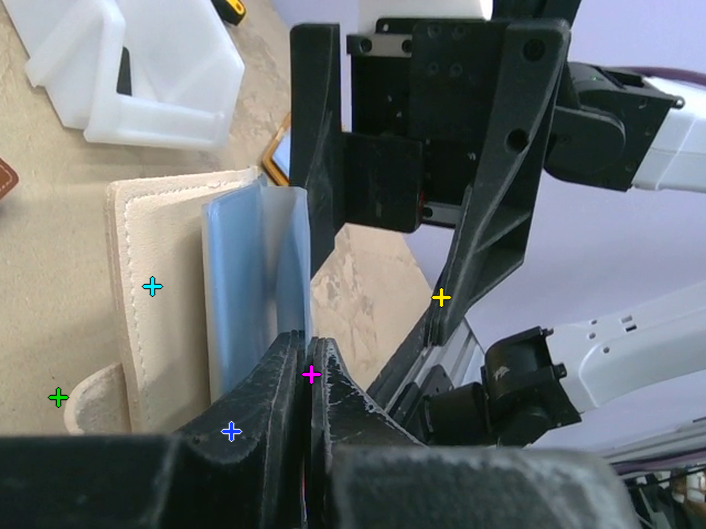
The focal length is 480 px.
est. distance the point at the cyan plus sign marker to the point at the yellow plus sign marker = 100 mm
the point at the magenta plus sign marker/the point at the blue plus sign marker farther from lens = the point at the magenta plus sign marker
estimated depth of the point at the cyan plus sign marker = 113 mm
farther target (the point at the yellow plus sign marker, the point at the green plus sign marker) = the point at the green plus sign marker
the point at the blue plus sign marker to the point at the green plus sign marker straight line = 185 mm
